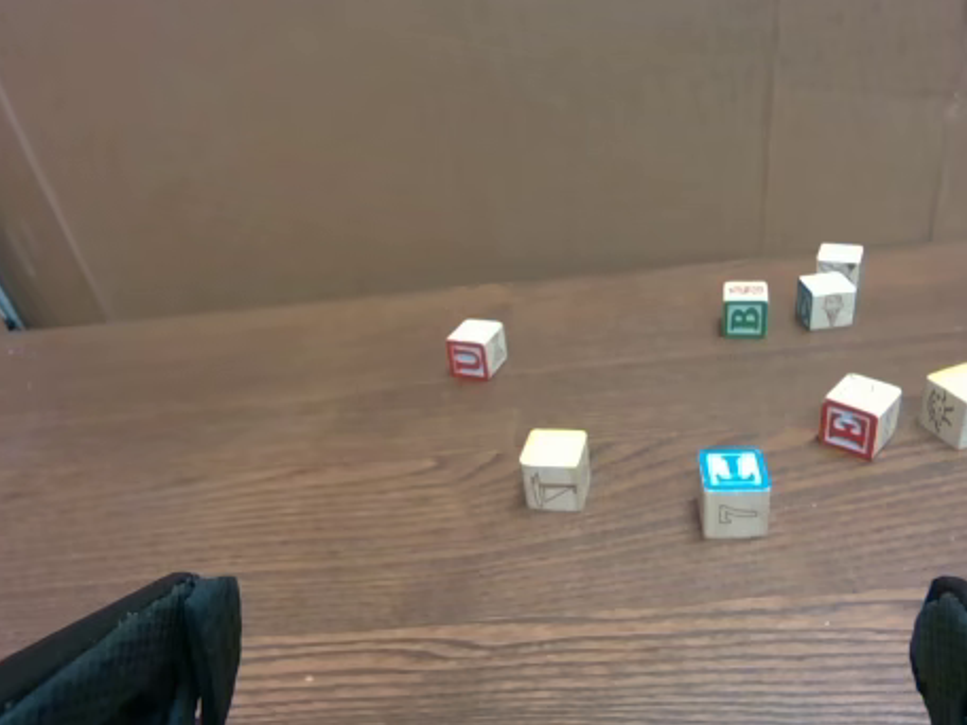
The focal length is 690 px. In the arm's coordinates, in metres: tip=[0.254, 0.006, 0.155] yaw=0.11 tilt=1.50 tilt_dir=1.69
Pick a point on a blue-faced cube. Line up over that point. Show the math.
Blue-faced cube: pixel (739, 486)
Where the gripper would land: below the image
Gap right in the image ≈ 0.074 m
Gap up in the image ≈ 0.178 m
Image right, in the arm's axes = (cos(yaw), sin(yaw)) = (cos(0.11), sin(0.11)) = (0.994, 0.110)
Image up, in the arm's axes = (-sin(yaw), cos(yaw)) = (-0.110, 0.994)
Move = gap right × image right + gap up × image up = 0.074 × (0.994, 0.110) + 0.178 × (-0.110, 0.994) = (0.054, 0.185) m
Target = tip + move = (0.254, 0.006) + (0.054, 0.185) = (0.308, 0.191) m
Distance to move = √(0.054² + 0.185²) = 0.193 m
Already lined up (within 0.02 m)? 0.193 ≥ 0.02, so no
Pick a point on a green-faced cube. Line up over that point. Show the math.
Green-faced cube: pixel (743, 293)
Where the gripper would land: below the image
Gap right in the image ≈ 0.122 m
Gap up in the image ≈ 0.375 m
Image right, in the arm's axes = (cos(yaw), sin(yaw)) = (cos(0.11), sin(0.11)) = (0.994, 0.110)
Image up, in the arm's axes = (-sin(yaw), cos(yaw)) = (-0.110, 0.994)
Move = gap right × image right + gap up × image up = 0.122 × (0.994, 0.110) + 0.375 × (-0.110, 0.994) = (0.080, 0.386) m
Target = tip + move = (0.254, 0.006) + (0.080, 0.386) = (0.334, 0.392) m
Distance to move = √(0.080² + 0.386²) = 0.394 m
Already lined up (within 0.02 m)? 0.394 ≥ 0.02, so no
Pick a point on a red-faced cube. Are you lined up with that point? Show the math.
Red-faced cube: pixel (859, 410)
Where the gripper would land: below the image
Gap right in the image ≈ 0.147 m
Gap up in the image ≈ 0.229 m
Image right, in the arm's axes = (cos(yaw), sin(yaw)) = (cos(0.11), sin(0.11)) = (0.994, 0.110)
Image up, in the arm's axes = (-sin(yaw), cos(yaw)) = (-0.110, 0.994)
Move = gap right × image right + gap up × image up = 0.147 × (0.994, 0.110) + 0.229 × (-0.110, 0.994) = (0.121, 0.244) m
Target = tip + move = (0.254, 0.006) + (0.121, 0.244) = (0.375, 0.250) m
Distance to move = √(0.121² + 0.244²) = 0.272 m
Lined up (within 0.02 m)? 0.272 ≥ 0.02, so no
